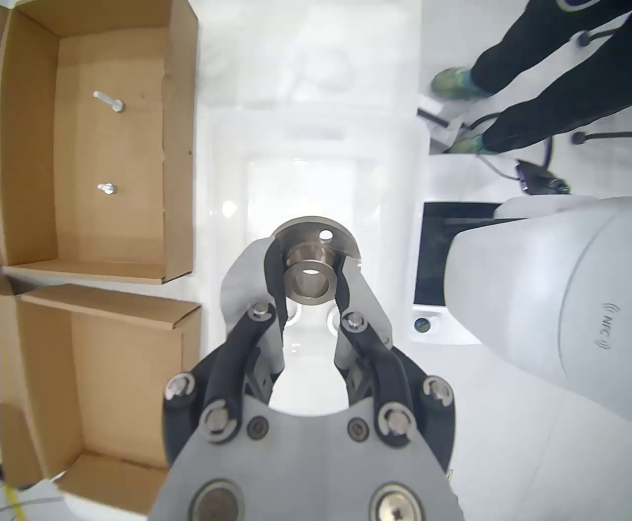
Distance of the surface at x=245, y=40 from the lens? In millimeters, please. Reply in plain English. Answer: It's roughly 277 mm from the lens.
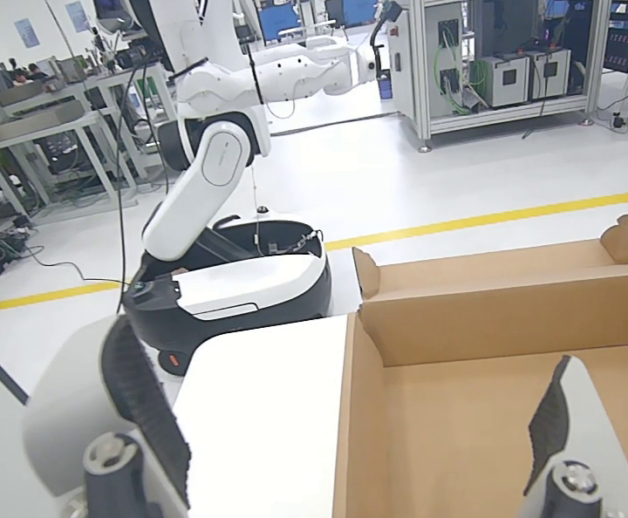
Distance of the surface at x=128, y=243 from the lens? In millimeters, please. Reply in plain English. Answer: It's roughly 2693 mm from the lens.
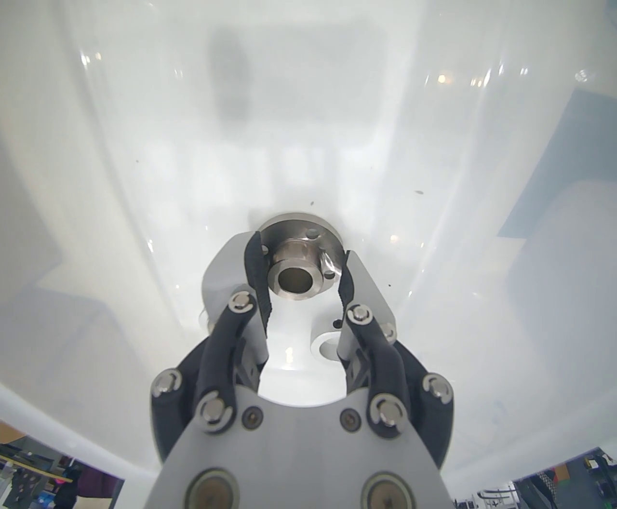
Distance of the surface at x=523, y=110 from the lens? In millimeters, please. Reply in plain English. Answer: It's roughly 88 mm from the lens.
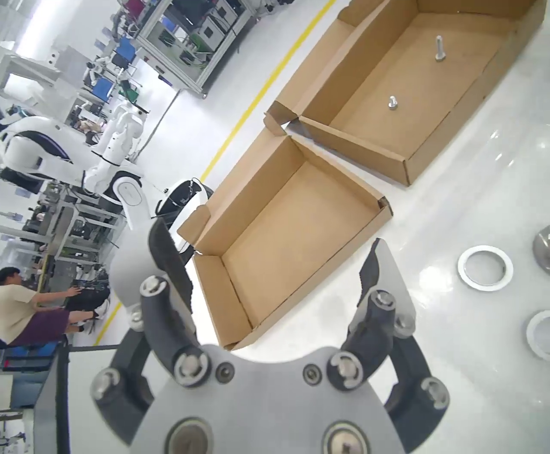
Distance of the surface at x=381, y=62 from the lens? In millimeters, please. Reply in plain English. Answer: It's roughly 367 mm from the lens.
